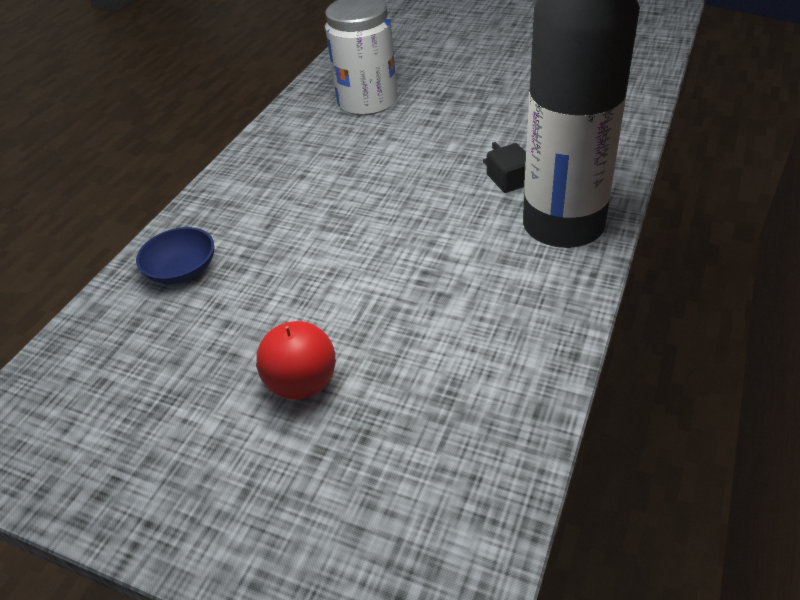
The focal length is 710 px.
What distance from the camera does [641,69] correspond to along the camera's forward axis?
3.244 ft

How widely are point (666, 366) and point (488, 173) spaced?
30.90 inches

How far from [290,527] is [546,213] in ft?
1.284

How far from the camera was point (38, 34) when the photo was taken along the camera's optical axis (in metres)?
2.861

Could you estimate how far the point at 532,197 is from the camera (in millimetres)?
722

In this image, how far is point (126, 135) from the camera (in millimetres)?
2238

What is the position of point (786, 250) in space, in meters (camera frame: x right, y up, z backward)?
(0.681, 0.087, -1.249)

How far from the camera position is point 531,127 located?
2.216 feet

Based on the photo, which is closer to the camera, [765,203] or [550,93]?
[550,93]

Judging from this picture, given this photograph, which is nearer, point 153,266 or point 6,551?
point 153,266

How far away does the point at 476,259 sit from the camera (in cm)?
73.7

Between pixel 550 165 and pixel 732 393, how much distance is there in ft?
2.958

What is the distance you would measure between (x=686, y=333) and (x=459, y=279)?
36.87 inches

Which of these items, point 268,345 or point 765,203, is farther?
point 765,203

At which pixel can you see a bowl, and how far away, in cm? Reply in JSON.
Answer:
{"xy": [176, 255], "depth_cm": 77.4}

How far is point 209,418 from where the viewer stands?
61.9cm

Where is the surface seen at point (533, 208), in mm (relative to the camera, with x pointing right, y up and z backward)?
(137, 94, -729)

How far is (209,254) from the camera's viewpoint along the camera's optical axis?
29.04 inches
